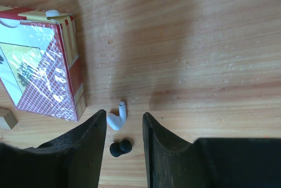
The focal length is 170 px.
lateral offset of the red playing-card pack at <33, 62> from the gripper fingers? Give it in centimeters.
6.4 left
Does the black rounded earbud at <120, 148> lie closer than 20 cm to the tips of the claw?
Yes.
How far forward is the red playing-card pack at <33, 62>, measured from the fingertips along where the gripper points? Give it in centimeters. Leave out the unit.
1.2
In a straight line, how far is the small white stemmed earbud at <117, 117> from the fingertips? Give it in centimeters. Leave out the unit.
1.9
